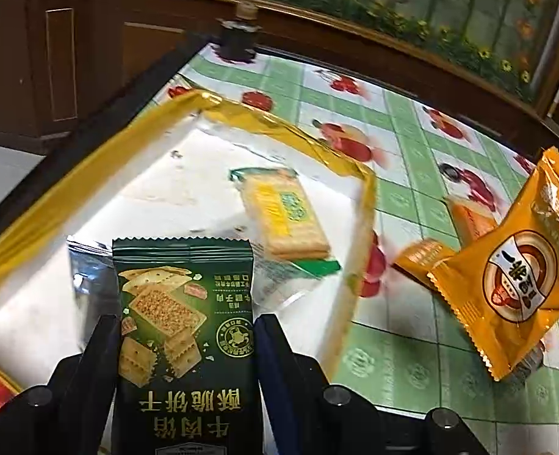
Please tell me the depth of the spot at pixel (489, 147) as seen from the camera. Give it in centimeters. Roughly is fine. The camera is 61 centimeters from the spot at pixel (489, 147).
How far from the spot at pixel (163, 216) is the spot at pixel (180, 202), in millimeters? Around 21 millimeters, point to point.
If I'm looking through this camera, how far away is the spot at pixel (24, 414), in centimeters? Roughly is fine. 6 centimeters.
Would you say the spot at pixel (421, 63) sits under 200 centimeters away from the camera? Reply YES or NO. YES
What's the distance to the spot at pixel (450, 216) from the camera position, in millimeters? 392 millimeters from the camera.
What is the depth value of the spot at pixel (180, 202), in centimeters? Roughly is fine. Around 28 centimeters.
